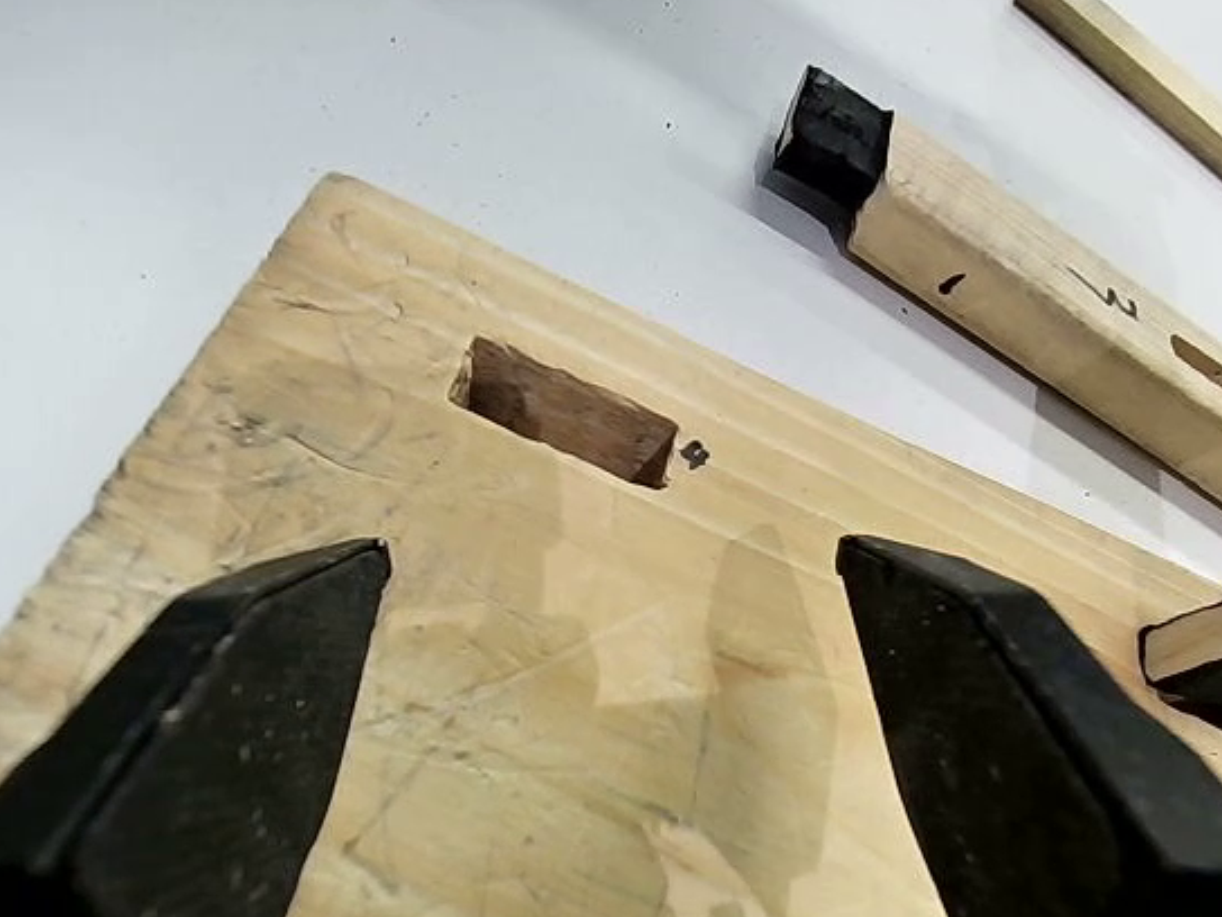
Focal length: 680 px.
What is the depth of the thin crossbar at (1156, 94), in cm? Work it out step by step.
True size ≈ 2.5 cm
Endpoints: (1143, 111), (1179, 68)
Apparent size = √((1179 - 1143)² + (111 - 68)²) = 56 px
Distance from the camera = focal length · true size / apparent size = 680 · 2.5 / 56 = 30.4 cm
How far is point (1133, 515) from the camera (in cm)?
19.3
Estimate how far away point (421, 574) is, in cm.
10.4
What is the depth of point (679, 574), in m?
0.116
